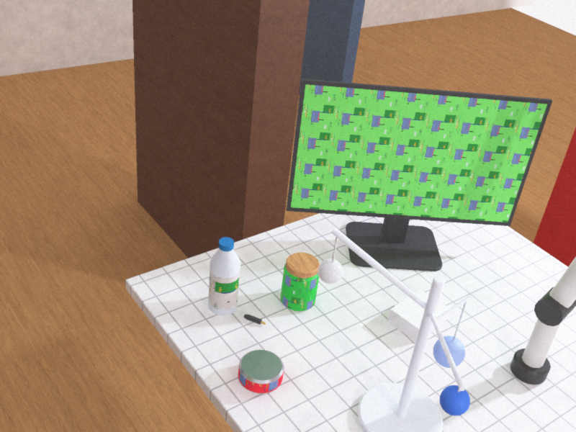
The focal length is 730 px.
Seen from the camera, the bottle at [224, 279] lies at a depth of 1.45m.
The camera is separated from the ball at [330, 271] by 1.21m.
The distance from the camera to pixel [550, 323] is 1.34m.
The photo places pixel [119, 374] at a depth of 2.49m.
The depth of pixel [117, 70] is 4.44m.
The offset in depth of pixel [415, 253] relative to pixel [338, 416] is 0.41m.
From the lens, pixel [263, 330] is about 1.48m away.
